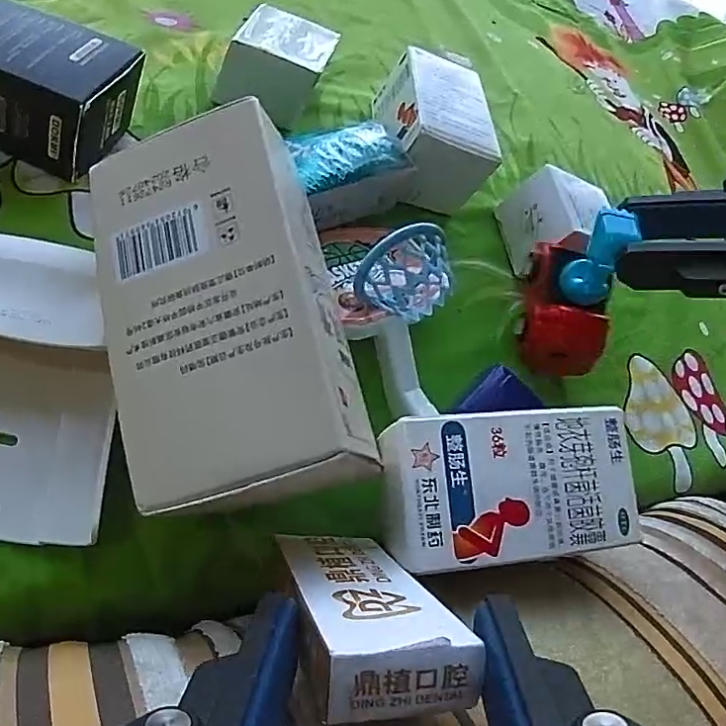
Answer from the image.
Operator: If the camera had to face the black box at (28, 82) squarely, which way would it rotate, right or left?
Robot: left
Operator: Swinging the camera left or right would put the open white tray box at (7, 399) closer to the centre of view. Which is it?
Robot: left
